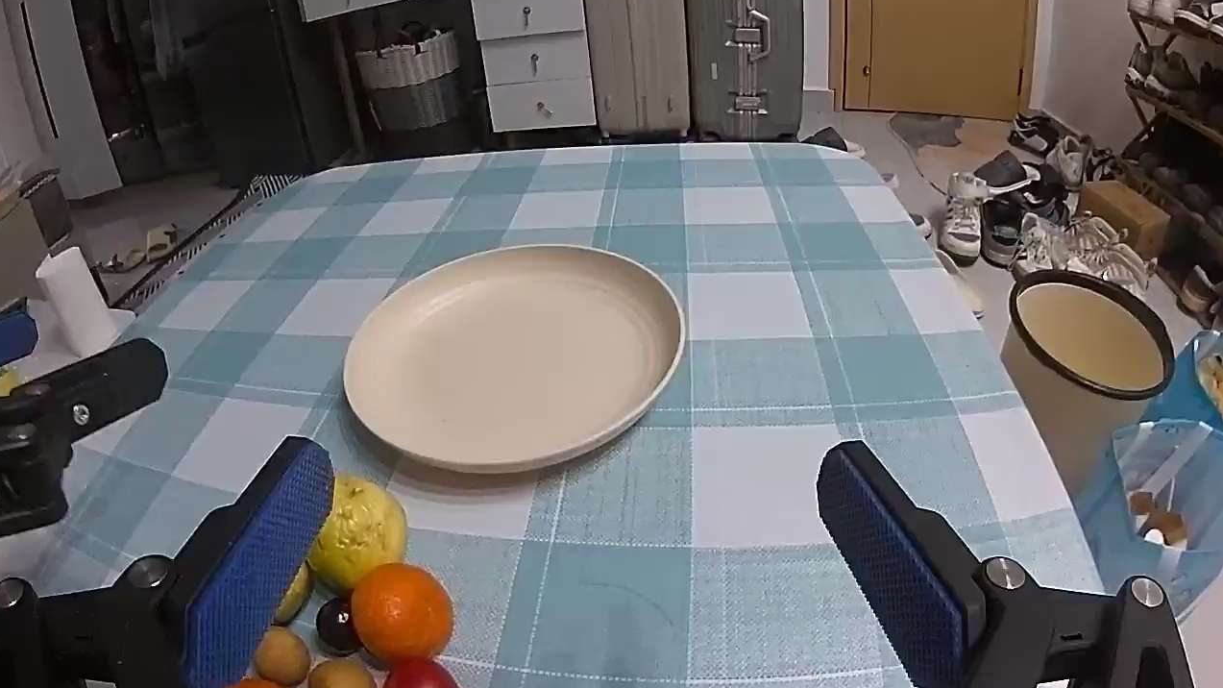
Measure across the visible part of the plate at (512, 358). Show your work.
True size: about 19.3 cm
Edges: (344, 383), (684, 334)
Size in the image = sqrt((684 - 344)^2 + (383 - 334)^2) = 344 px
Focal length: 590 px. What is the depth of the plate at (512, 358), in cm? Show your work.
Depth = focal length * true size / size in the image = 590 * 19.3 / 344 = 33.1 cm
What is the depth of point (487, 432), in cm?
29.9
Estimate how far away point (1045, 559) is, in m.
0.181
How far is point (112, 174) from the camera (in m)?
2.302
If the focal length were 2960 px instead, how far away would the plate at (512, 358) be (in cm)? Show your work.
Depth = focal length * true size / size in the image = 2960 * 19.3 / 344 = 166.1 cm
